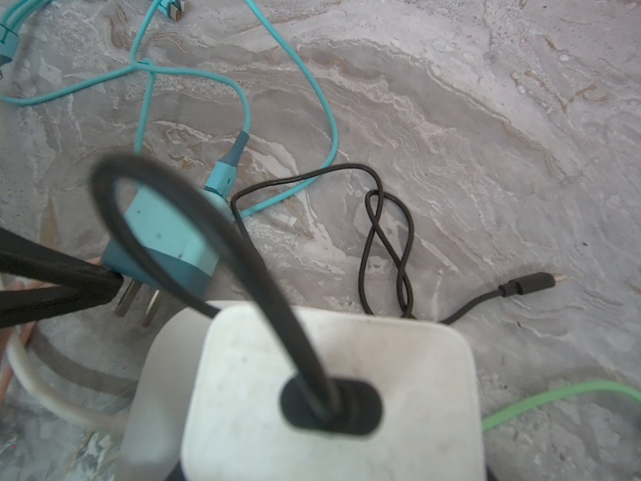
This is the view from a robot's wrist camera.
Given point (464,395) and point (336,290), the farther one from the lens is point (336,290).
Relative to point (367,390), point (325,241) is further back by 10.6 centimetres.
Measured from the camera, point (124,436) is 10.6 centimetres away.
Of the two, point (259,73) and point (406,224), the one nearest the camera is point (406,224).
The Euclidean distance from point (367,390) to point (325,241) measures 10.9 centimetres.
